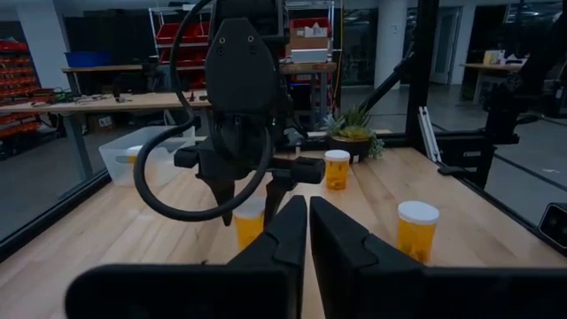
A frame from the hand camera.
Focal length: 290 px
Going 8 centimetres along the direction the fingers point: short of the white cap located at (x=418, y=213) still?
yes
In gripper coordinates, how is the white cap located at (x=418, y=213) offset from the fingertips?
14.6 centimetres right, 11.7 centimetres down, 20.0 centimetres forward
